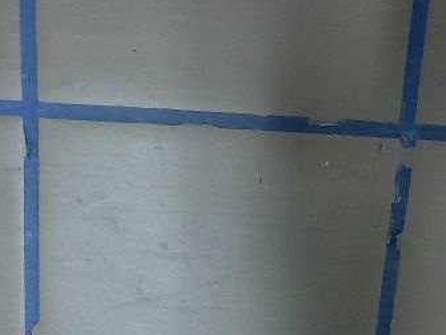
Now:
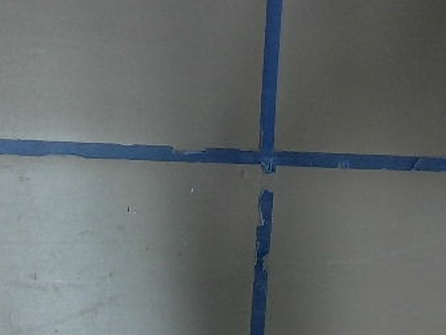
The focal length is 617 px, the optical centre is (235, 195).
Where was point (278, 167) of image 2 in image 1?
[419, 141]
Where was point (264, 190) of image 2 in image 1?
[402, 165]
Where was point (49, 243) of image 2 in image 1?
[180, 213]
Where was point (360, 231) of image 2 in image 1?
out of view
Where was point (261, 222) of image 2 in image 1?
[397, 198]
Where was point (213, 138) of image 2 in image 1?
[351, 110]
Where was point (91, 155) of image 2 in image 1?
[225, 125]
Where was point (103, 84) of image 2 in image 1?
[240, 52]
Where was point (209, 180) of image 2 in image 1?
[345, 154]
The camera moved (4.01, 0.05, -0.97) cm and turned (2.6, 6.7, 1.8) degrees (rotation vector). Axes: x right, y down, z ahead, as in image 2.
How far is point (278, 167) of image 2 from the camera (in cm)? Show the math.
In image 1: (419, 141)
Lens distortion: small
Without the rotation = (419, 141) rotated by (-2.6, -6.7, -1.8) degrees = (341, 166)
Parallax in x = 341 - 278 = 63 px
Pixels from centre = 341 - 235 = 106 px
Depth = (focal length · move right - pixels from centre · move ahead) / parallax = (617 · 4.01 - 106 · (-0.97)) / 63 = (2474.17 - (-102.82)) / 63 = 2576.99 / 63 = 40.9 cm
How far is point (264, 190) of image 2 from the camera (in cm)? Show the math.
In image 1: (402, 165)
Lens distortion: small
Without the rotation = (402, 165) rotated by (-2.6, -6.7, -1.8) degrees = (326, 189)
Parallax in x = 326 - 264 = 62 px
Pixels from centre = 326 - 235 = 91 px
Depth = (focal length · move right - pixels from centre · move ahead) / parallax = (617 · 4.01 - 91 · (-0.97)) / 62 = (2474.17 - (-88.27)) / 62 = 2562.44 / 62 = 41.3 cm
